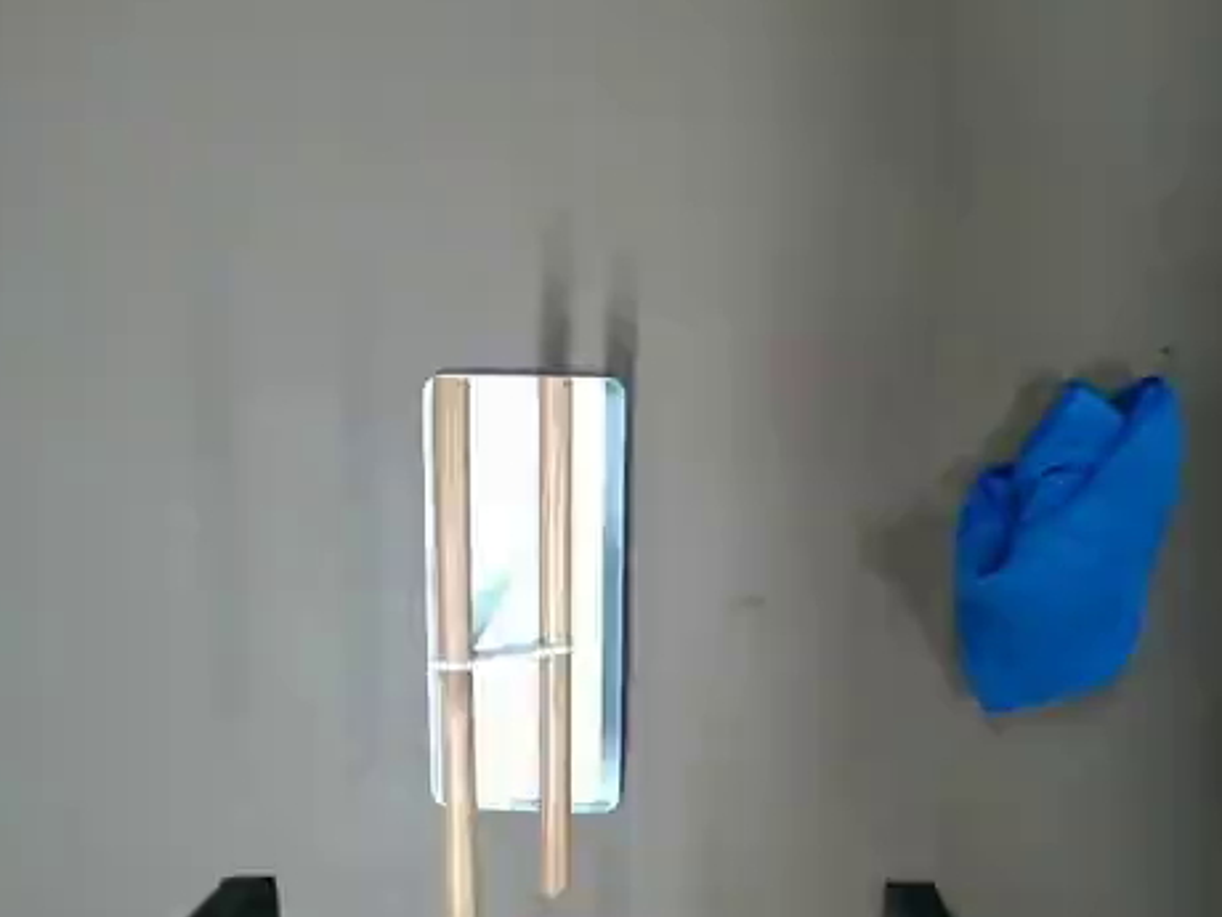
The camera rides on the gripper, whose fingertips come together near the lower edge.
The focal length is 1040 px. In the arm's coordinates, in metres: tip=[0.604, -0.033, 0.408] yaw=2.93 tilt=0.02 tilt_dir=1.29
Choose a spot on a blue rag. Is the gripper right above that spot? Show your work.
Blue rag: at (1058, 532)
Where the gripper would land: (641, 541)
Error right in the image ≈ 0.212 m
Error up in the image ≈ 0.009 m
Image right, in the arm's axes = (cos(yaw), sin(yaw)) = (cos(2.93), sin(2.93)) = (-0.978, 0.210)
Image up, in the arm's axes = (-sin(yaw), cos(yaw)) = (-0.210, -0.978)
Move = error right · image right + error up · image up = 0.212 · (-0.978, 0.210) + 0.009 · (-0.210, -0.978) = (-0.209, 0.036) m
Goal = tip + move = (0.604, -0.033) + (-0.209, 0.036) = (0.395, 0.003) m
Length of the move = √((-0.209)² + 0.036²) = 0.212 m
Lined up (within 0.02 m)? 0.212 ≥ 0.02, so no
